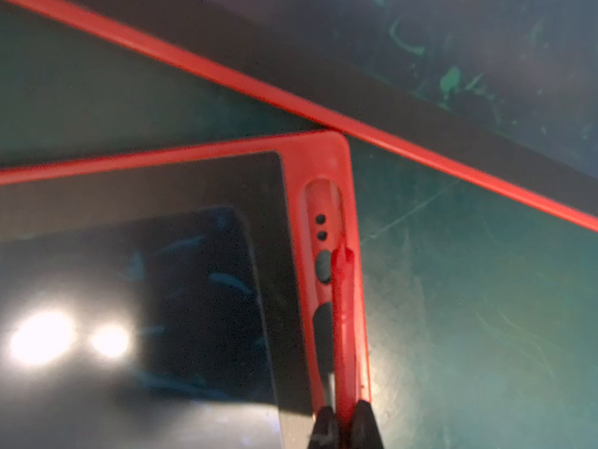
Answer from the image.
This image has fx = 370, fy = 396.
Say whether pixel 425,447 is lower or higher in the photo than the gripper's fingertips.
Pixel 425,447 is lower in the photo.
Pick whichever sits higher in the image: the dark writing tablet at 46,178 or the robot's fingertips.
The dark writing tablet at 46,178 is higher in the image.
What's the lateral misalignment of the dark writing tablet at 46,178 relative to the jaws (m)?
Roughly 0.055 m left.
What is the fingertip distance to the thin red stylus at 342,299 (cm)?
It's 3.4 cm.
